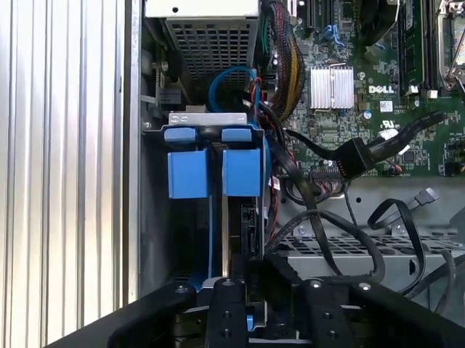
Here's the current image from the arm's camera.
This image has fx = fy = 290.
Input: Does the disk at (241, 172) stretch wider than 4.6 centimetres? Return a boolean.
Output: False
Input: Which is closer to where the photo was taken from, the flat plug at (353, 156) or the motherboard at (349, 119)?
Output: Should be the flat plug.
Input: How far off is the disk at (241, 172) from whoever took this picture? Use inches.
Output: 6.3 inches, roughly.
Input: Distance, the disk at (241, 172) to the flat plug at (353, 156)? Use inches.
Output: 2.5 inches
